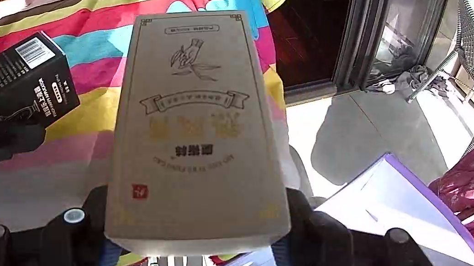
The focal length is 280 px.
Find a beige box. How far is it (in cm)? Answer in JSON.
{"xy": [197, 176], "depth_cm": 7.2}
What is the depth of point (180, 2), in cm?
28.5
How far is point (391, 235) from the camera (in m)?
0.061
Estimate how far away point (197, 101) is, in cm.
8.5
